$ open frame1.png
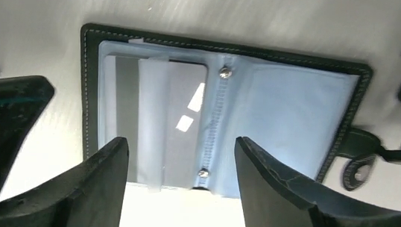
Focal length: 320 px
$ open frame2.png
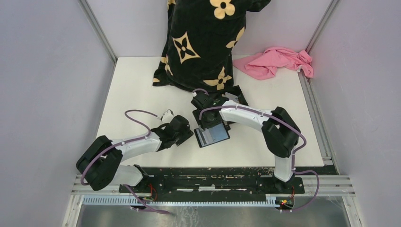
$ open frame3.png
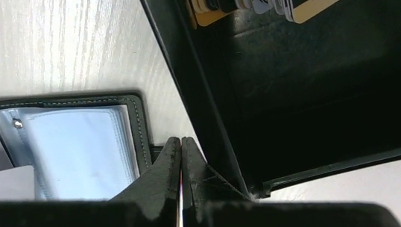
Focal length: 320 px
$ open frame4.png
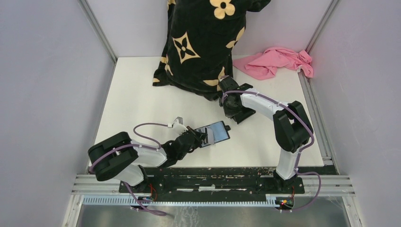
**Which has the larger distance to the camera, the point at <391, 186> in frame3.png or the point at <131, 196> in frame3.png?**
The point at <391, 186> in frame3.png

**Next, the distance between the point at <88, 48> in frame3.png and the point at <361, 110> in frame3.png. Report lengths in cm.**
14.9 cm

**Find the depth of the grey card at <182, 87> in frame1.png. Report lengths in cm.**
17.4 cm

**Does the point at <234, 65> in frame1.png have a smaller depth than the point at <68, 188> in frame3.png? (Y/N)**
Y

